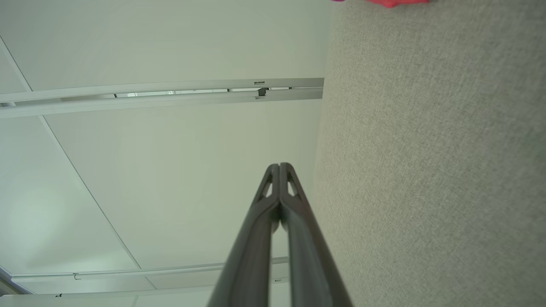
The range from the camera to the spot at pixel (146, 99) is 66.5 cm.
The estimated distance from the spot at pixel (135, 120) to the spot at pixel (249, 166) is 42.4 cm.
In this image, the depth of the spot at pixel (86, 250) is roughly 102.4 cm.
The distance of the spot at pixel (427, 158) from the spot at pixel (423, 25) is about 10.0 cm.
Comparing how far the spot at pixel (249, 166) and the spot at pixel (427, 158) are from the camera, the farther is the spot at pixel (249, 166).
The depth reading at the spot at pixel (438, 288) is 15.4 cm.
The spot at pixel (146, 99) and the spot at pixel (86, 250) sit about 92.9 cm from each other.
